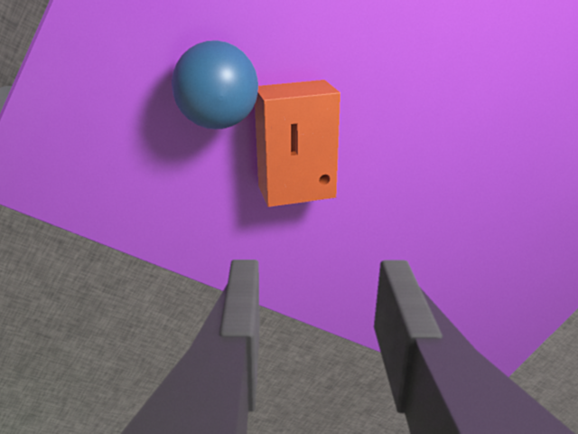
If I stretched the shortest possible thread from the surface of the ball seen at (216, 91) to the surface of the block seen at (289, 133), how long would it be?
Approx. 0.004 m.

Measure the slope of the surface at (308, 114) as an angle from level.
Approx. 0 deg.

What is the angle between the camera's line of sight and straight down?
Approx. 33 deg.

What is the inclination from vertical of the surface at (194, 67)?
Approx. 39 deg.

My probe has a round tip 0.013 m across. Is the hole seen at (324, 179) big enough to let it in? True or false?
False.

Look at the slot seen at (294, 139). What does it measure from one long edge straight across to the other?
Approx. 0.005 m.

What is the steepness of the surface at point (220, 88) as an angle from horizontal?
Approx. 11 deg.

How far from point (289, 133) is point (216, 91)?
Approx. 0.067 m.

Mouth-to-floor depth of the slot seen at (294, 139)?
Approx. 0.007 m.

